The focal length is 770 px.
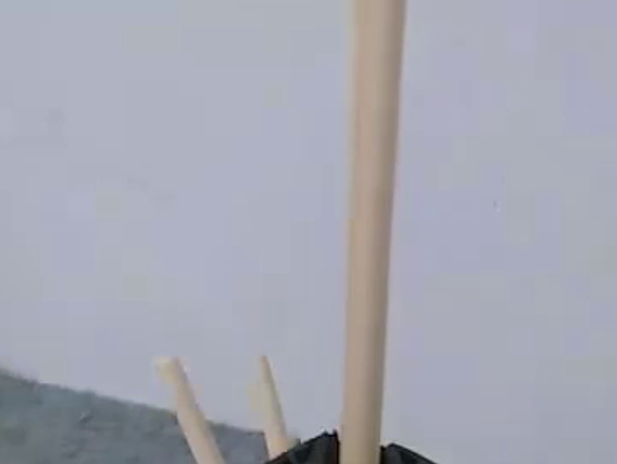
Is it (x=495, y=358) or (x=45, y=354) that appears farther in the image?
(x=45, y=354)

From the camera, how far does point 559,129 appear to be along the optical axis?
328 millimetres

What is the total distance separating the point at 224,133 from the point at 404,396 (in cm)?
17.4

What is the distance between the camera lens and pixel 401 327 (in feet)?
1.349

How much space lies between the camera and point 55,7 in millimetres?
459

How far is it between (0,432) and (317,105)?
31.2 centimetres

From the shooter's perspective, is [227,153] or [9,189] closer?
[227,153]

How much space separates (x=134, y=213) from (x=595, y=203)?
276mm

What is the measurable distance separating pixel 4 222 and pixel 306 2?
283 millimetres

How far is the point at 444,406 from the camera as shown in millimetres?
416

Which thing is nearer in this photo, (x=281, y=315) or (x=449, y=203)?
(x=449, y=203)

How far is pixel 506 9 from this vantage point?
32.3 cm

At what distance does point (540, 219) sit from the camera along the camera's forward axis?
0.347m

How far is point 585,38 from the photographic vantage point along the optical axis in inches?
12.17

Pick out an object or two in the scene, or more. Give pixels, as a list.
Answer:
- chopstick (372,146)

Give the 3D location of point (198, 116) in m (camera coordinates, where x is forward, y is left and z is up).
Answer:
(0.433, 0.057, 0.061)

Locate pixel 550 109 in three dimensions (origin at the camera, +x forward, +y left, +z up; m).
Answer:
(0.327, -0.103, 0.053)

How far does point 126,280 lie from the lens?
51.2 centimetres
